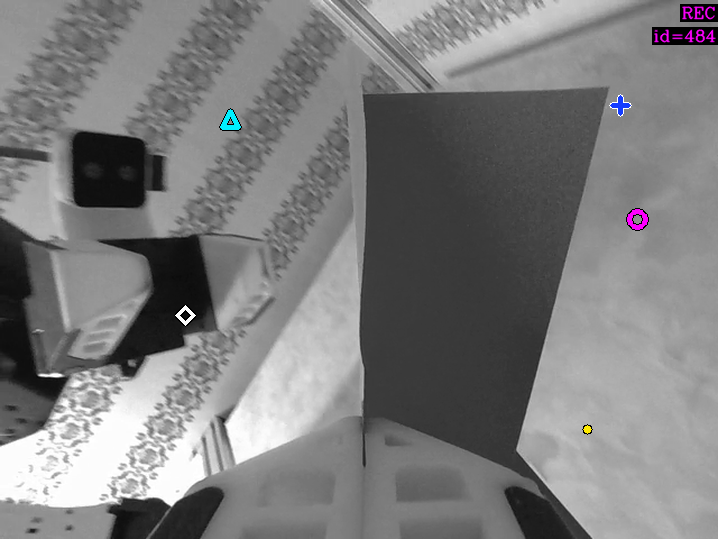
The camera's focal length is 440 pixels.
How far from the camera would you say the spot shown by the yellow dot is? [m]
0.284
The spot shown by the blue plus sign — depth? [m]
0.405
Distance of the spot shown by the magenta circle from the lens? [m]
0.331
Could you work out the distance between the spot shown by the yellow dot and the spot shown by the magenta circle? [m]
0.162
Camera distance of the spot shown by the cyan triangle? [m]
0.726
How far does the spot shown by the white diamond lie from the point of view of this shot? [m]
0.271
